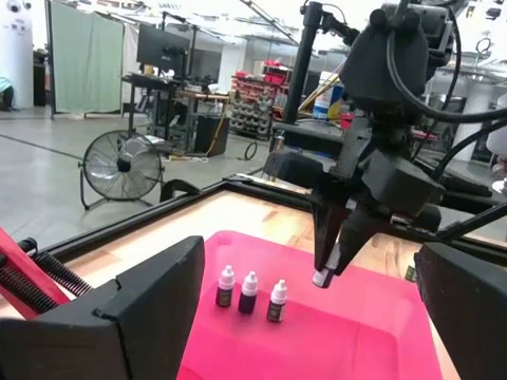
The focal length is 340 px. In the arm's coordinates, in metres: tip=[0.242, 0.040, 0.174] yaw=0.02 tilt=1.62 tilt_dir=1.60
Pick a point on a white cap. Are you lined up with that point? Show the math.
White cap: pixel (227, 281)
Where the gripper would land, going straight down: below the image
Error right in the image ≈ -0.048 m
Error up in the image ≈ 0.277 m
Image right, in the arm's axes = (cos(yaw), sin(yaw)) = (cos(0.02), sin(0.02)) = (1.000, 0.020)
Image up, in the arm's axes = (-sin(yaw), cos(yaw)) = (-0.020, 1.000)
Move = error right × image right + error up × image up = -0.048 × (1.000, 0.020) + 0.277 × (-0.020, 1.000) = (-0.054, 0.276) m
Goal = tip + move = (0.242, 0.040) + (-0.054, 0.276) = (0.188, 0.316) m
Length of the move = √((-0.054)² + 0.276²) = 0.281 m
Lined up (within 0.02 m)? 0.281 ≥ 0.02, so no
